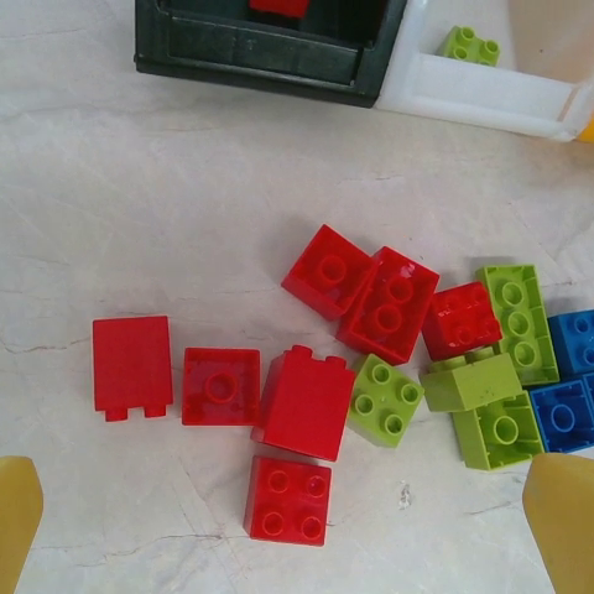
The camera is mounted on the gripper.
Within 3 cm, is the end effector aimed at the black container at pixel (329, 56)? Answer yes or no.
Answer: no
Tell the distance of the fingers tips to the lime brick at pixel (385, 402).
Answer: about 13.5 cm
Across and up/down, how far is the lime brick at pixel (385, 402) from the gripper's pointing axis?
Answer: 4.8 cm to the right and 6.6 cm down
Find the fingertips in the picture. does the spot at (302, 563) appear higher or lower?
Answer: lower
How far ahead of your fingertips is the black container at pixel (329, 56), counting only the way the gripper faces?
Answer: about 19.3 cm
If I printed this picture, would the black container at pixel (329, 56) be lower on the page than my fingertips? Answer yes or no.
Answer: no
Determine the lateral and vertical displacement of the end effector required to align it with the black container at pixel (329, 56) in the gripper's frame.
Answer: 2.5 cm to the right and 7.5 cm up
